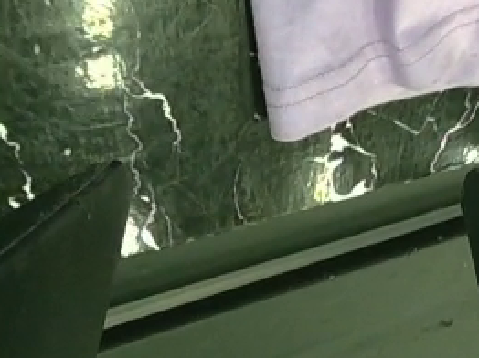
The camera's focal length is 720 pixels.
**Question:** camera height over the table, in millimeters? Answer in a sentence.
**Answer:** The camera is at 209 millimetres.

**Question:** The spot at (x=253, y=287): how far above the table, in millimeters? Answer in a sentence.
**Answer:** Its height is 0 millimetres.

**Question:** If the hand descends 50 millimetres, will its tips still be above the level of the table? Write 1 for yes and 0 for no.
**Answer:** 1.

